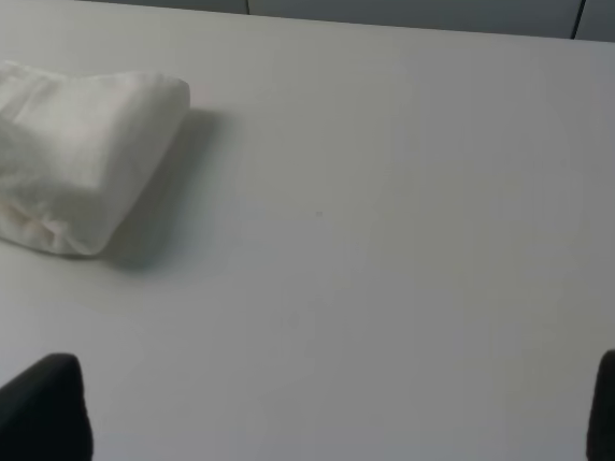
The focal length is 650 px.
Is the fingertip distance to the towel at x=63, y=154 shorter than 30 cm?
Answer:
No.
